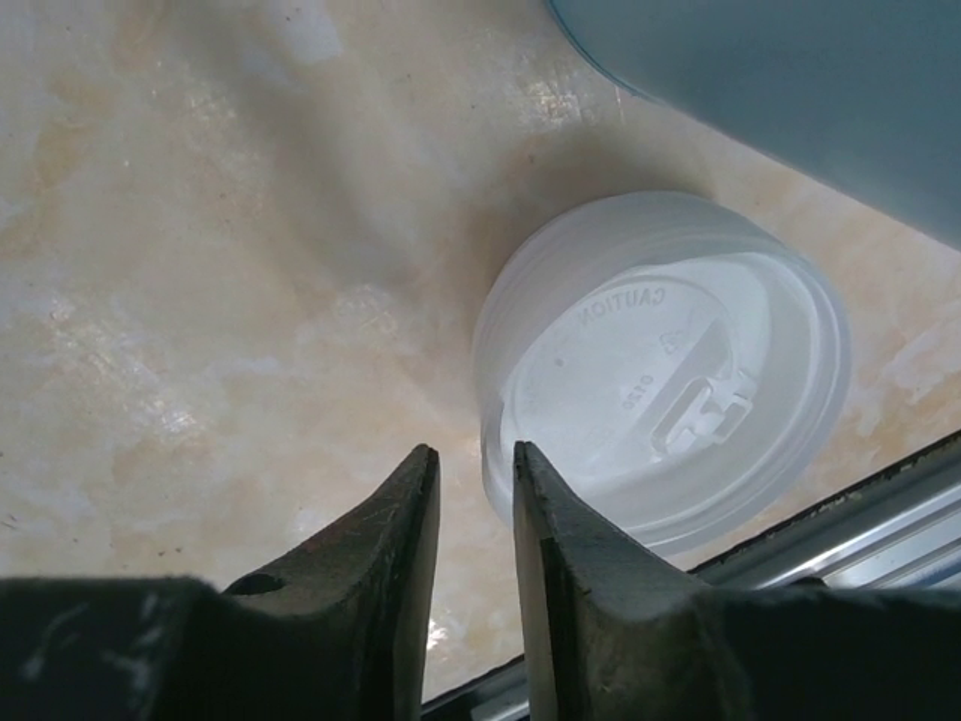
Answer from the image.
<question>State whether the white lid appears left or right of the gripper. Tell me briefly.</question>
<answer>Looks like right.</answer>
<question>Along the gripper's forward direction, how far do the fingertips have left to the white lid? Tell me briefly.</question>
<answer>Still 2.3 cm.</answer>
